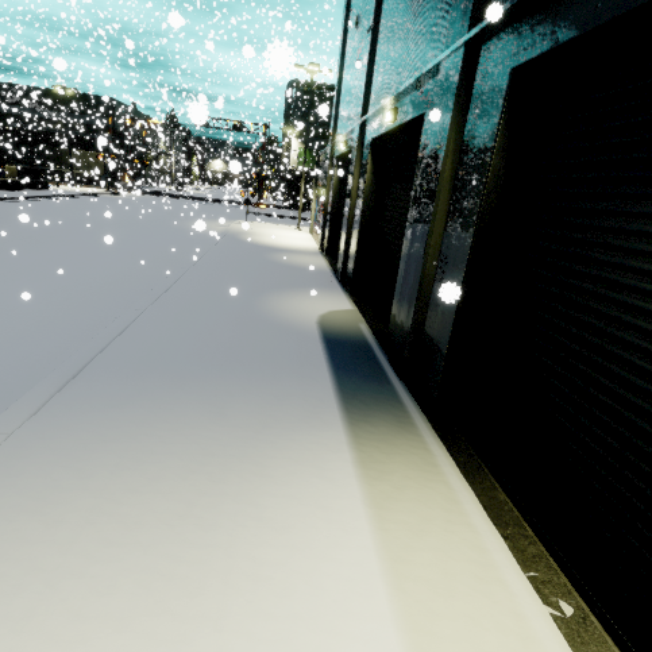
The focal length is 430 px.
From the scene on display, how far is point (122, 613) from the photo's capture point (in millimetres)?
2833

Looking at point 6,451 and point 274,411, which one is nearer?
point 6,451

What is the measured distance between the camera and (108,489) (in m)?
3.96

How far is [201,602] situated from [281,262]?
49.4 feet

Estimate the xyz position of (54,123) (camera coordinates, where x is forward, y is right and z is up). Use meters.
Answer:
(57.28, -35.33, 26.12)

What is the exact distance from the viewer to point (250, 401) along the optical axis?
596 cm

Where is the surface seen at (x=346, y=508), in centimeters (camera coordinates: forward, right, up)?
(411, 19, -178)

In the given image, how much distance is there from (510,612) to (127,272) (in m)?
13.8

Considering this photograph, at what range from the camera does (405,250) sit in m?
8.39

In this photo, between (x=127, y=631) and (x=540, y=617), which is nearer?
(x=127, y=631)

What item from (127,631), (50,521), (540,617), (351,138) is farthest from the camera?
(351,138)

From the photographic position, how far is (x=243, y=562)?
11.0 ft

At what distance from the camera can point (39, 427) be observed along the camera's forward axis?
480 centimetres

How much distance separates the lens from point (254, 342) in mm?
8280

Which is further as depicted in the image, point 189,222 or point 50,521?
point 189,222

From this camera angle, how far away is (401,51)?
10045mm

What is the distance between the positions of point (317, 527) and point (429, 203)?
16.2ft

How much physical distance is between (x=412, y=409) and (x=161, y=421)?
3.47m

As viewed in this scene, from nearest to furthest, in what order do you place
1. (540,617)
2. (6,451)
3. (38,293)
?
(540,617) < (6,451) < (38,293)

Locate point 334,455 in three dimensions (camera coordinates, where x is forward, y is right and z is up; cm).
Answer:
(493, 9, -152)

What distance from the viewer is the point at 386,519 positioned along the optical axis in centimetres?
403

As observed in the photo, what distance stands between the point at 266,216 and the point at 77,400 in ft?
132

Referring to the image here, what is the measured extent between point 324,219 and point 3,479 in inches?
768
